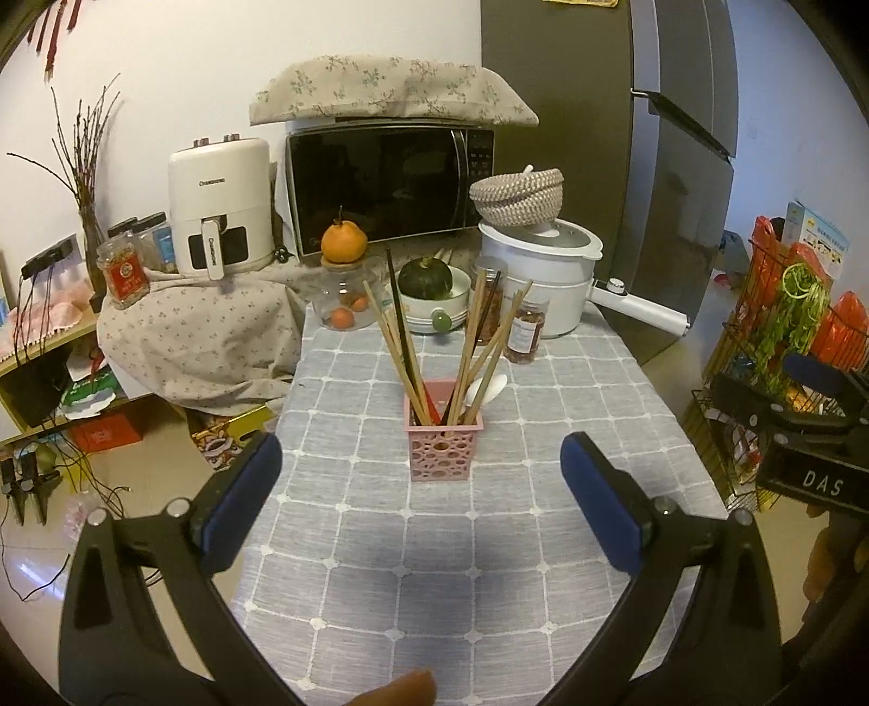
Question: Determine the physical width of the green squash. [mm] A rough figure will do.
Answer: 100 millimeters.

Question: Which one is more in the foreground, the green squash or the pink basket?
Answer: The pink basket.

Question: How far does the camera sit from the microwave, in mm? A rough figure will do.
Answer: 606 millimeters.

